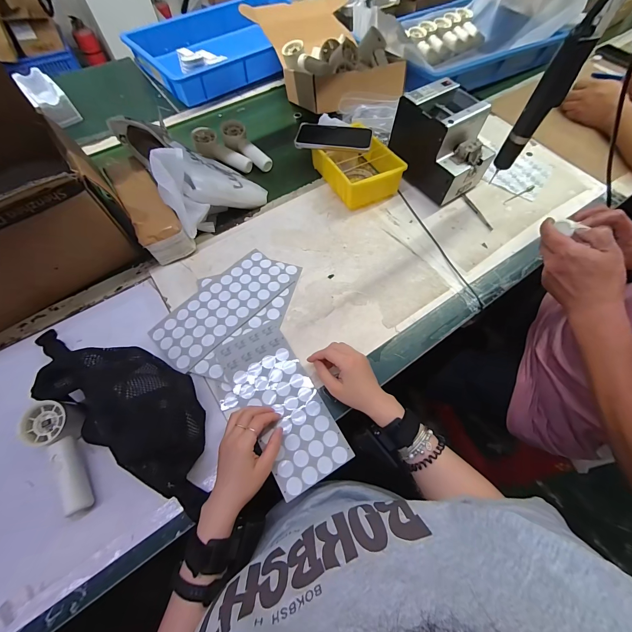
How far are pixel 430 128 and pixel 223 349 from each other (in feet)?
1.821

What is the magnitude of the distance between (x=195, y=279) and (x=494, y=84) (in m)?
1.027

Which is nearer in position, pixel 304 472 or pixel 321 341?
pixel 304 472

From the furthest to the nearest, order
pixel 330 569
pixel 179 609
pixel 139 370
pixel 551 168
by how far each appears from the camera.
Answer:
pixel 551 168 → pixel 139 370 → pixel 179 609 → pixel 330 569

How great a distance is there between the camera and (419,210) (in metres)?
0.630

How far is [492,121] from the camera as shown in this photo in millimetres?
780

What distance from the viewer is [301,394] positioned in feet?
1.489

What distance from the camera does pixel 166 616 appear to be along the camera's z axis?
330 millimetres

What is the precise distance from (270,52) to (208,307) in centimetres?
80.4

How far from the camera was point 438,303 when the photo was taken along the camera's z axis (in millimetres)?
528

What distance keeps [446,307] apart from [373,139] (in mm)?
397

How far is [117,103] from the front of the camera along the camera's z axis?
859 millimetres

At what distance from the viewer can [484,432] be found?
1058mm

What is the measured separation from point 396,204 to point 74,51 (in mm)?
2547

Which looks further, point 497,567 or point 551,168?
point 551,168

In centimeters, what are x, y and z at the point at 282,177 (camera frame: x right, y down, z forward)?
(-7.9, -32.7, 69.3)

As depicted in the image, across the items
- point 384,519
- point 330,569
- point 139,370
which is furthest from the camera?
point 139,370

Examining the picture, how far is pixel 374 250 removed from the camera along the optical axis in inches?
22.88

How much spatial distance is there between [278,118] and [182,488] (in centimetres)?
95.7

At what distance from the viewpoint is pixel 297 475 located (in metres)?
0.408

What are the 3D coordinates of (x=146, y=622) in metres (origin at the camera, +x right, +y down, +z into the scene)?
(-0.189, 0.342, 0.326)

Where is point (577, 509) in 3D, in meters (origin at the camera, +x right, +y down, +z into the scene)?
(0.857, 0.635, 0.959)

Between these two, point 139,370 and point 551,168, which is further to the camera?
point 551,168
